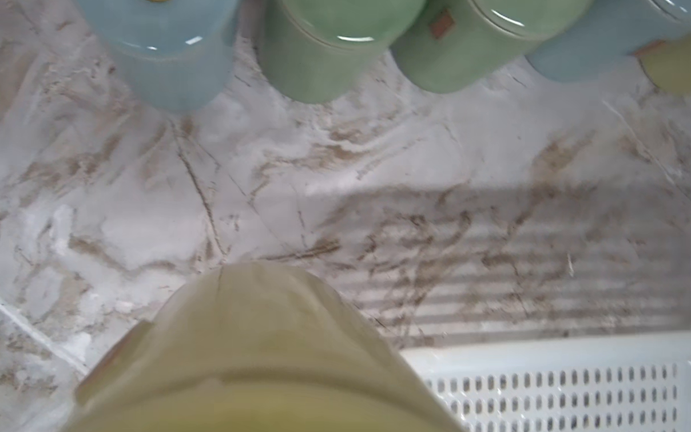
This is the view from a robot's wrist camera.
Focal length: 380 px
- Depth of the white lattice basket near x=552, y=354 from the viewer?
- Somewhere near 0.316 metres.
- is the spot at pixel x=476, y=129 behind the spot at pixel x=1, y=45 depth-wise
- yes
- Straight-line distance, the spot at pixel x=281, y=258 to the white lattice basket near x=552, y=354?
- approx 0.212 metres
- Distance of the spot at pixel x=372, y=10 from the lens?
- The depth is 0.190 metres.
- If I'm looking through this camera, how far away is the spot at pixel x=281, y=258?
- About 0.260 metres from the camera.
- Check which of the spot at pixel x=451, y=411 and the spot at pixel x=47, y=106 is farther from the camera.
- The more distant is the spot at pixel x=451, y=411.
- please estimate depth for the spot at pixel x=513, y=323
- The camera is 0.312 metres from the spot at pixel x=513, y=323.
